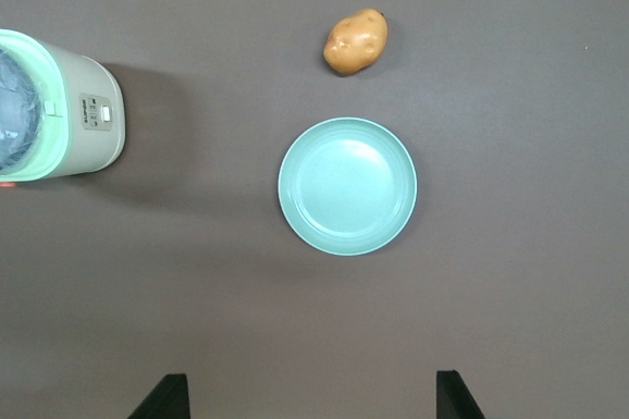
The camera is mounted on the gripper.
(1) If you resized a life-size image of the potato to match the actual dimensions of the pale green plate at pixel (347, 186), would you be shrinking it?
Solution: No.
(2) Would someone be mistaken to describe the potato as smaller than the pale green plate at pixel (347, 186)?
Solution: No.
